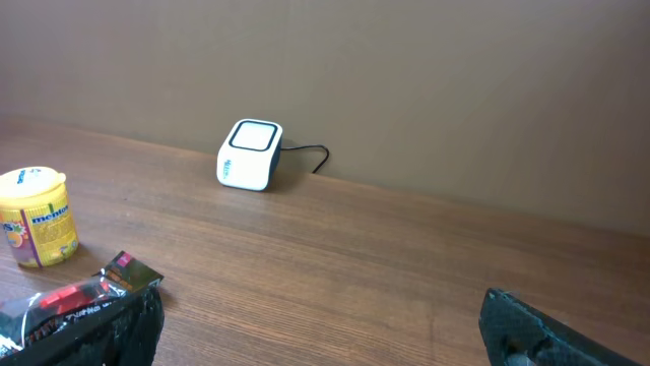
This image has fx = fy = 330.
What lateral correction lines the TCP up with the yellow can at (37, 220)? Reply in plain English. The lateral shift required before the jaws line up with the yellow can at (37, 220) is 28.0 cm left.
Is the gripper going to be short of the yellow can at (37, 220) even after moving 46 cm in the direction it points? Answer yes or no. No
